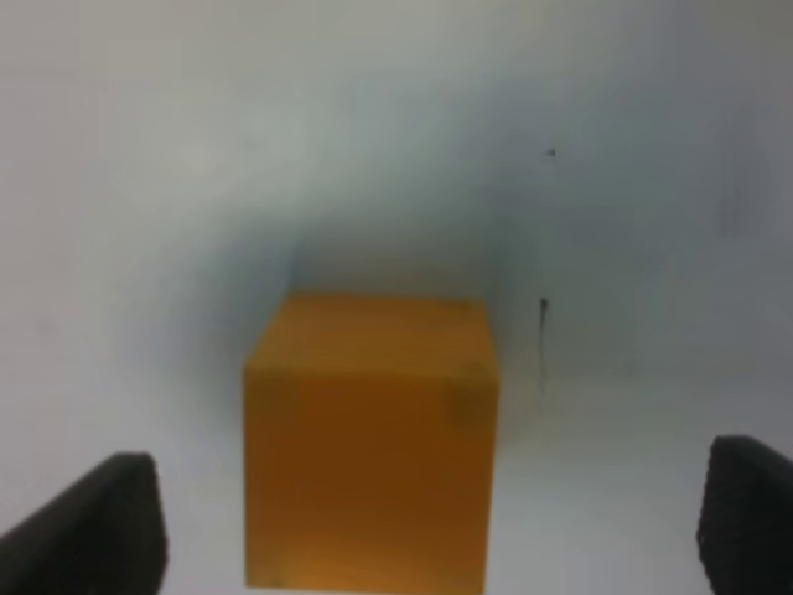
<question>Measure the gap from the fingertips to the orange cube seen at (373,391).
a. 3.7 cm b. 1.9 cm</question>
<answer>b</answer>
